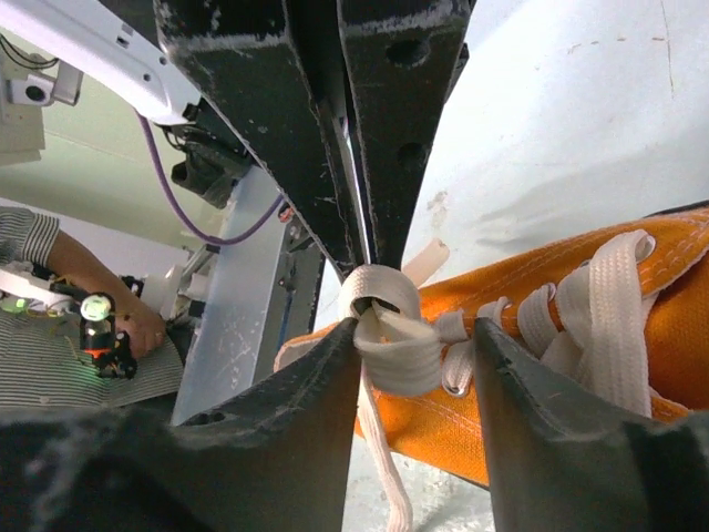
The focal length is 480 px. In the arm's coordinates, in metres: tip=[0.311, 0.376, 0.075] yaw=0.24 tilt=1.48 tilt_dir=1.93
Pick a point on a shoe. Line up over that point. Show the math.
Shoe: at (701, 307)
Spot straight below the gripper: (442, 332)
Gap right in the image ≈ 0.073 m
Gap up in the image ≈ -0.017 m (measured parallel to the ground, though from here the point appears above the landing spot)
Image right, in the arm's axes = (cos(yaw), sin(yaw)) = (cos(0.24), sin(0.24)) = (0.971, 0.238)
Image up, in the arm's axes = (-sin(yaw), cos(yaw)) = (-0.238, 0.971)
Move = gap right × image right + gap up × image up = 0.073 × (0.971, 0.238) + (-0.017) × (-0.238, 0.971) = (0.075, 0.001) m
Target = tip + move = (0.311, 0.376) + (0.075, 0.001) = (0.386, 0.377) m
Length of the move = √(0.075² + 0.001²) = 0.075 m
Lined up before the move (within 0.02 m)? 0.075 ≥ 0.02, so no
